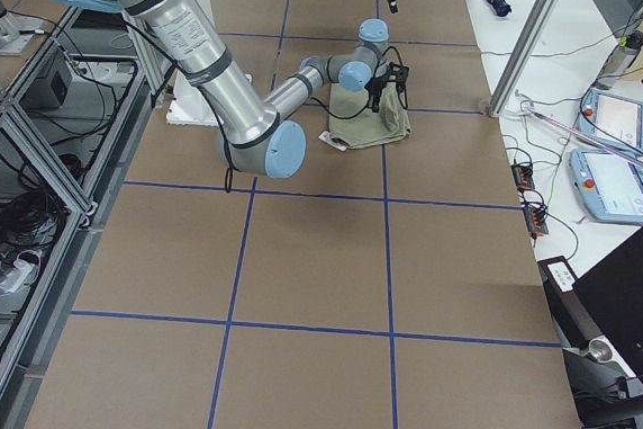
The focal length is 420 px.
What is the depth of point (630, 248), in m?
0.841
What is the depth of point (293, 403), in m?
0.917
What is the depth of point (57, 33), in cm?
180.0
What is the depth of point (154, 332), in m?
1.007
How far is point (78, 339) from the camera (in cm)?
99.7
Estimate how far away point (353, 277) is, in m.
1.092
